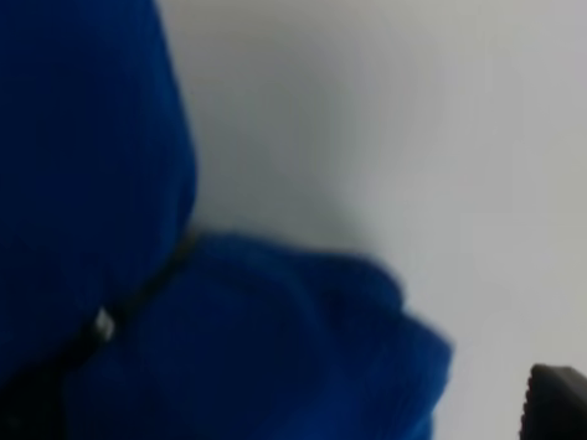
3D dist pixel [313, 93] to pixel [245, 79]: 1.7 cm.
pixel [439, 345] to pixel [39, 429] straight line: 7.1 cm.
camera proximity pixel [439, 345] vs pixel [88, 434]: Pixel [88, 434].
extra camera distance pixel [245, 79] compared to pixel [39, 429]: 6.8 cm.
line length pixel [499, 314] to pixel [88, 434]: 12.2 cm.
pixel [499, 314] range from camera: 20.2 cm.
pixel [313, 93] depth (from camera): 17.9 cm.
